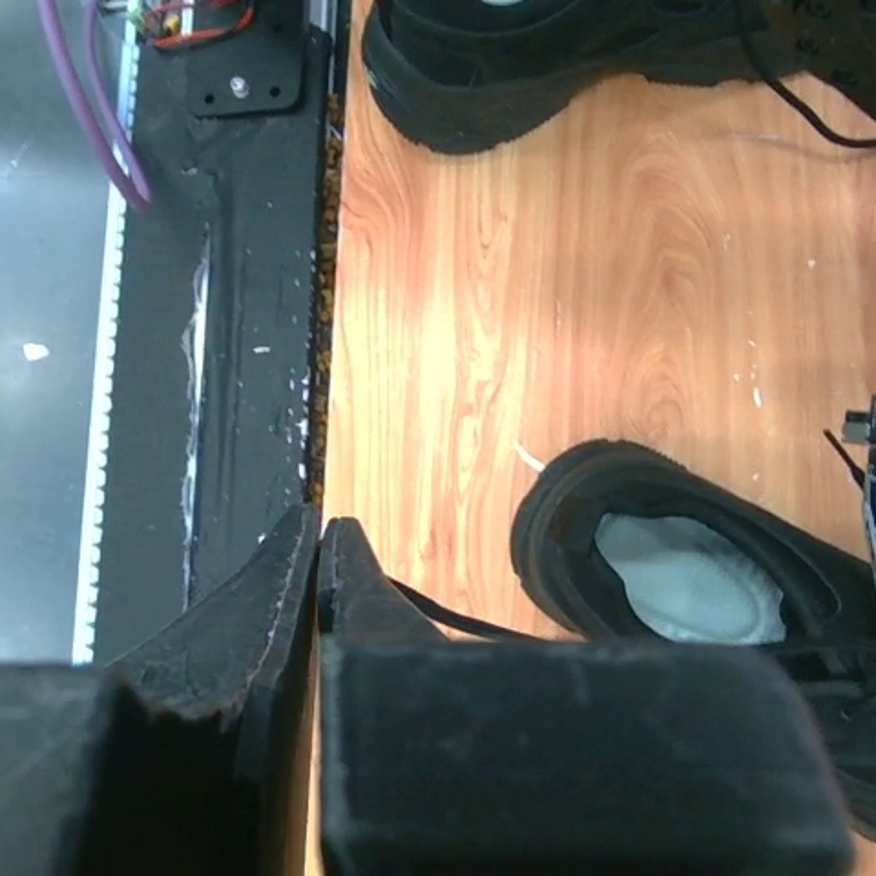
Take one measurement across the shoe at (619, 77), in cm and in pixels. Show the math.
Actual size ≈ 19.4 cm
Opposite edges: (369, 77), (756, 77)
Apparent size = 756 - 369 = 387 px
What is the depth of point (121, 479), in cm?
43.9
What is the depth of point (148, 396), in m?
0.442
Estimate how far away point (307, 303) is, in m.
0.430
